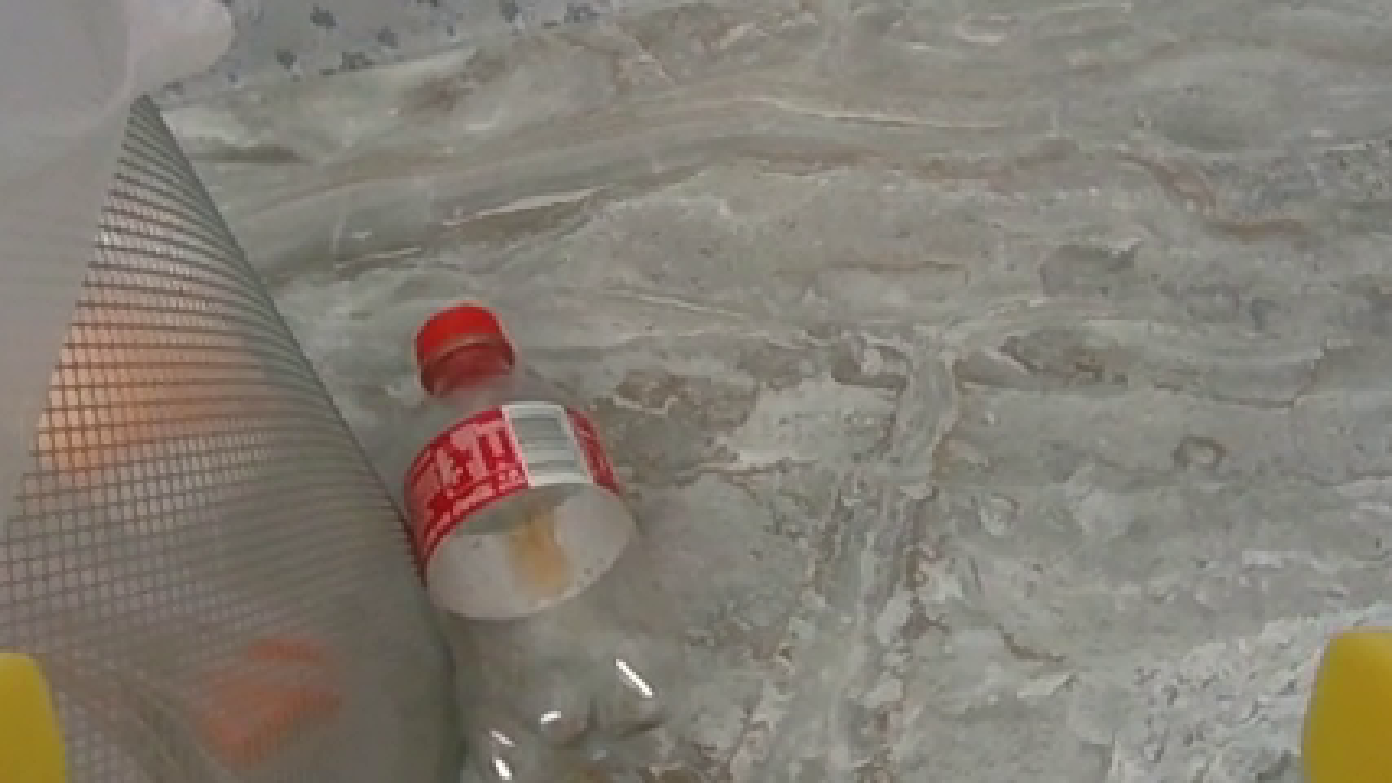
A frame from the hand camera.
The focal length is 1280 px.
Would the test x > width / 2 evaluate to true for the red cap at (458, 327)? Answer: no
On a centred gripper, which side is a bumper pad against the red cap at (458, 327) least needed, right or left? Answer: right
